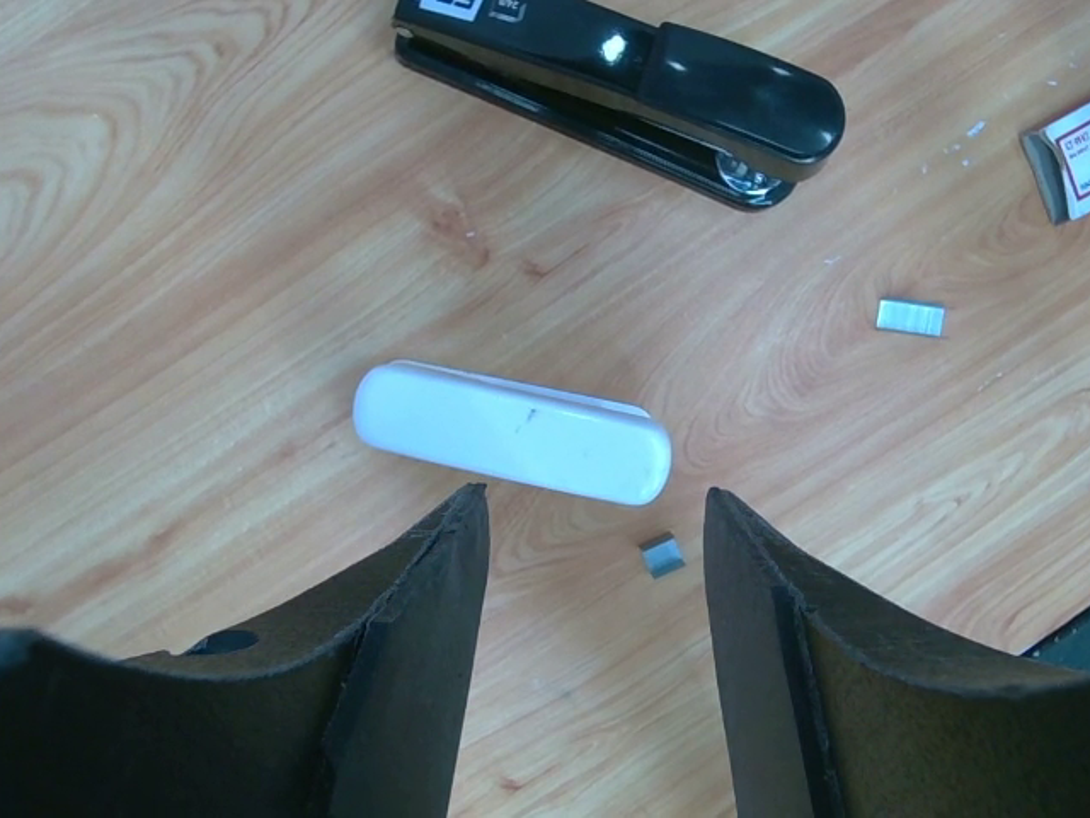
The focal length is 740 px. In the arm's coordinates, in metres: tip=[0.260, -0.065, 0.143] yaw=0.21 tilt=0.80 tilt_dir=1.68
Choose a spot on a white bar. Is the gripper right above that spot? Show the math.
White bar: at (549, 438)
Going straight down, the gripper lands at: (565, 444)
Gap right in the image ≈ -0.005 m
Gap up in the image ≈ 0.002 m
Image right, in the arm's axes = (cos(yaw), sin(yaw)) = (cos(0.21), sin(0.21)) = (0.978, 0.208)
Image up, in the arm's axes = (-sin(yaw), cos(yaw)) = (-0.208, 0.978)
Move = gap right × image right + gap up × image up = -0.005 × (0.978, 0.208) + 0.002 × (-0.208, 0.978) = (-0.005, 0.001) m
Goal = tip + move = (0.260, -0.065) + (-0.005, 0.001) = (0.255, -0.064) m
Distance to move = √((-0.005)² + 0.001²) = 0.005 m
Lined up (within 0.02 m)? 0.005 < 0.02, so yes
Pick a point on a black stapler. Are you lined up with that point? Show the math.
Black stapler: at (665, 94)
Going straight down, the gripper lands at: (565, 444)
Gap right in the image ≈ 0.028 m
Gap up in the image ≈ 0.108 m
Image right, in the arm's axes = (cos(yaw), sin(yaw)) = (cos(0.21), sin(0.21)) = (0.978, 0.208)
Image up, in the arm's axes = (-sin(yaw), cos(yaw)) = (-0.208, 0.978)
Move = gap right × image right + gap up × image up = 0.028 × (0.978, 0.208) + 0.108 × (-0.208, 0.978) = (0.005, 0.111) m
Goal = tip + move = (0.260, -0.065) + (0.005, 0.111) = (0.265, 0.046) m
Distance to move = √(0.005² + 0.111²) = 0.111 m
Lined up (within 0.02 m)? 0.111 ≥ 0.02, so no
